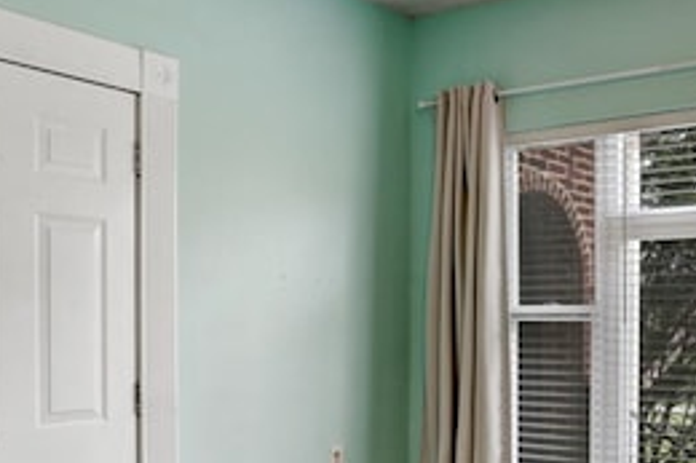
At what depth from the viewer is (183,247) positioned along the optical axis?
3128 mm

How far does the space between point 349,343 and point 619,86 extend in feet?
5.11

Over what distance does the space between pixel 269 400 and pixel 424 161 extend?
1.34m

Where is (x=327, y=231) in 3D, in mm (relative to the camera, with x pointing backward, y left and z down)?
(-3634, 68, 10)

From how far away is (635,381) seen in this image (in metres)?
3.23

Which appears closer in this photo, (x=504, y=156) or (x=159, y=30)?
(x=159, y=30)

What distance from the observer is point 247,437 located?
10.7ft

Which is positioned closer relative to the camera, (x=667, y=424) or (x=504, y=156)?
(x=667, y=424)

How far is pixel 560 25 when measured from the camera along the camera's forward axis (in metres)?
3.56

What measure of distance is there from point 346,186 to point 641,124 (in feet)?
4.14

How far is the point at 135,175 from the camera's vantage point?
118 inches

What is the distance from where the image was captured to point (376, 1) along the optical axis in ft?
12.8

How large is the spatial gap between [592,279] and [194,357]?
159cm

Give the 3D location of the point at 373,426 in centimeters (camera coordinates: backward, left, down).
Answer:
(-374, -12, 88)

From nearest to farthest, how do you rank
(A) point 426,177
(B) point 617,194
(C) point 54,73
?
(C) point 54,73 < (B) point 617,194 < (A) point 426,177

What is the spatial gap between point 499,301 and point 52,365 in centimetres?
173

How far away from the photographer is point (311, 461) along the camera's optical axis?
136 inches

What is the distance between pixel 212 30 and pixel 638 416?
2.18 meters

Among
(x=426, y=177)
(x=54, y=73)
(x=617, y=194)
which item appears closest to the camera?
(x=54, y=73)

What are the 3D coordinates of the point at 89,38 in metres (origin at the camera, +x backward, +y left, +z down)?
(-2.91, 0.77, -0.58)

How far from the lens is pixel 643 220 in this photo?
3252 millimetres

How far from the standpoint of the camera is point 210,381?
316 cm

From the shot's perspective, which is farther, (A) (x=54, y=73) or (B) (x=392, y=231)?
(B) (x=392, y=231)
